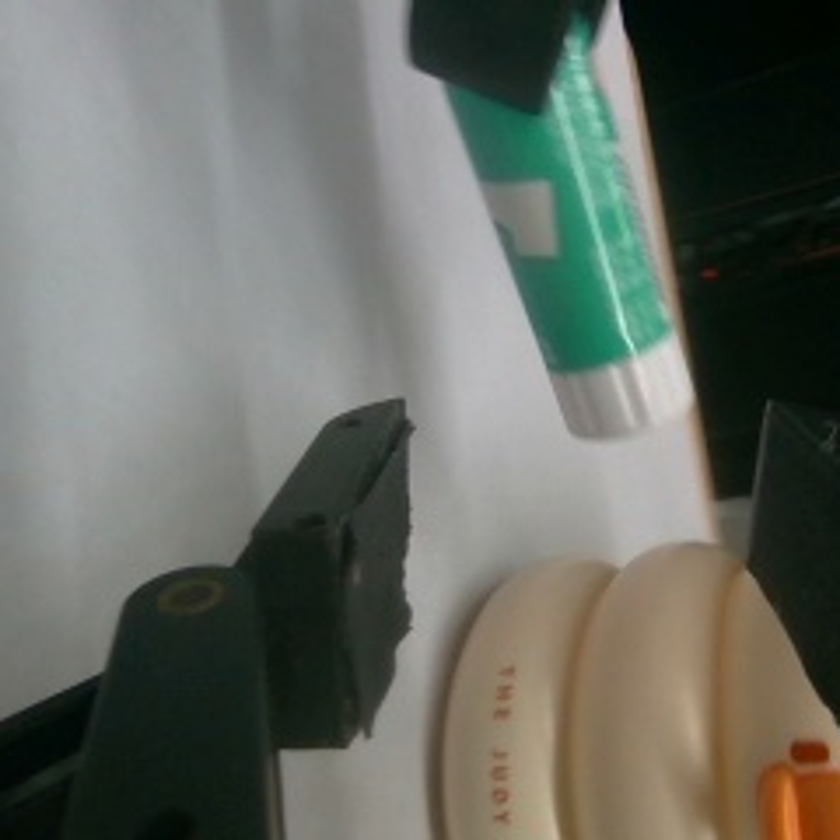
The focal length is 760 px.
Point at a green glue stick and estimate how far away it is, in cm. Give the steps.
Location: (547, 155)
Edge pixels: (510, 256), (637, 219)
Size in the image = √((637 - 510)² + (256 - 219)²) = 132 px
Real size ≈ 2.2 cm
Depth = focal length × real size / size in the image = 760 × 2.2 / 132 = 12.7 cm
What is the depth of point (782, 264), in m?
1.961
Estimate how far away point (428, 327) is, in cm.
20.5
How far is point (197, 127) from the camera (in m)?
0.146
